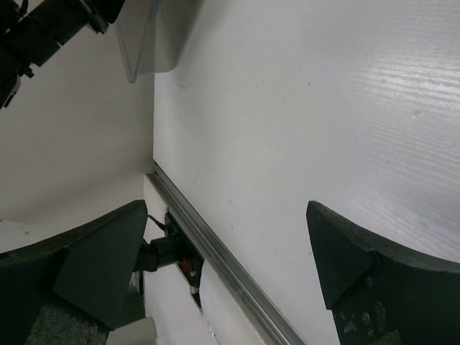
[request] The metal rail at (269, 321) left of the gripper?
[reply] no
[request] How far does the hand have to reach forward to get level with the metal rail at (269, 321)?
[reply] 12 mm from the fingertips.
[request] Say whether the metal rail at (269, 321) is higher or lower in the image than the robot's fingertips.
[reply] In the image, the metal rail at (269, 321) appears lower than the robot's fingertips.
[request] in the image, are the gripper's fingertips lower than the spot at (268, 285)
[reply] No.
